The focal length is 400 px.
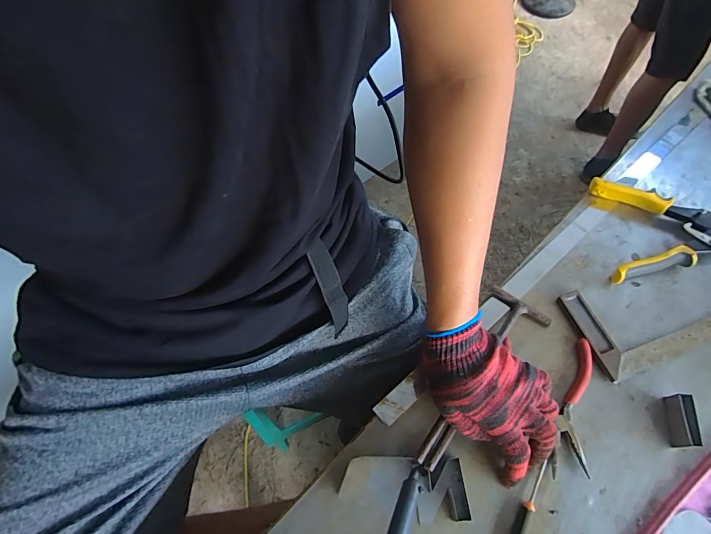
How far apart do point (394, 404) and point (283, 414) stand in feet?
2.708

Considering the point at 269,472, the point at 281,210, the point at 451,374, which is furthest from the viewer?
the point at 269,472

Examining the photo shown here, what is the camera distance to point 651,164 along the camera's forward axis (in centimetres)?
104.2

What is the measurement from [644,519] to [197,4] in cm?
53.2

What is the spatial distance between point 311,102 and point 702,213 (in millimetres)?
558

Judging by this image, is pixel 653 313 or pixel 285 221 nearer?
pixel 285 221

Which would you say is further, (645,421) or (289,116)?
(645,421)

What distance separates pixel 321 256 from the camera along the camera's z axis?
40.4cm

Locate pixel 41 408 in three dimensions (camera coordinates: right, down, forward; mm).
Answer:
(-303, 138, 407)

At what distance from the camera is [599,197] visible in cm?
54.8

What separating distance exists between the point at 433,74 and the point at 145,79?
0.193 m

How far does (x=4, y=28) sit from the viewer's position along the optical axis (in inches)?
6.18

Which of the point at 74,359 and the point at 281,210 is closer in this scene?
the point at 281,210

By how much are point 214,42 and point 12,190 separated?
130 mm

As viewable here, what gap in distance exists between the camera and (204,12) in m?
0.182

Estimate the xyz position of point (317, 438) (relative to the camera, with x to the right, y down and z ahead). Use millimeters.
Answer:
(-104, 488, 1128)

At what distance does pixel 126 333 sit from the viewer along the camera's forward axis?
0.396 metres

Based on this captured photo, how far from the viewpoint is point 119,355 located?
0.397m

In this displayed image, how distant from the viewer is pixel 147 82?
19.9 cm

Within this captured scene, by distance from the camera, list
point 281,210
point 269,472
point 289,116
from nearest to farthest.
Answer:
point 289,116
point 281,210
point 269,472

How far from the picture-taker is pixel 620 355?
1.408 ft

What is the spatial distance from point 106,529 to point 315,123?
43.6 cm

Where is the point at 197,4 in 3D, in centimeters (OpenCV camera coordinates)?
(-6.7, -11.2, 18.1)
